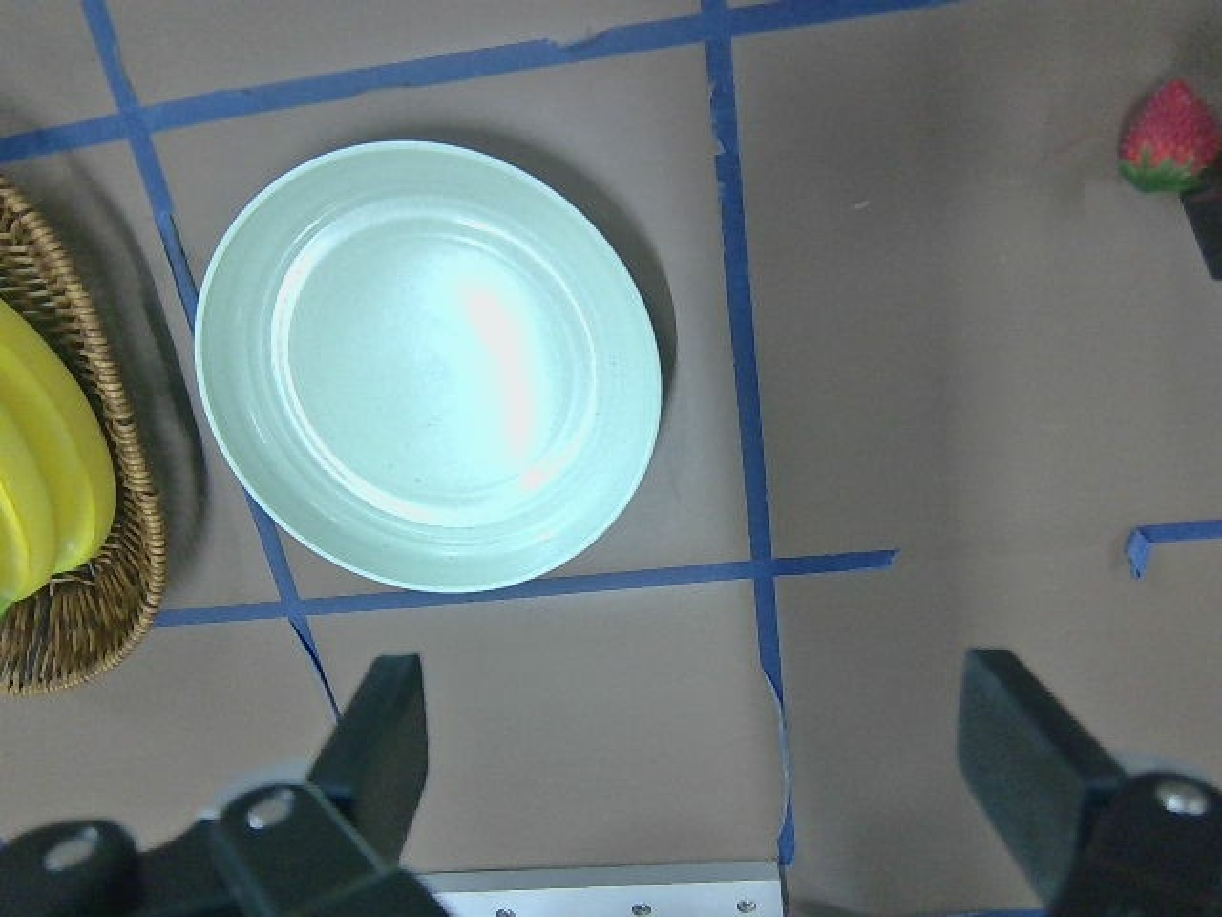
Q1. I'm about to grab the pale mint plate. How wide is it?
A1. I'd say 0.196 metres.

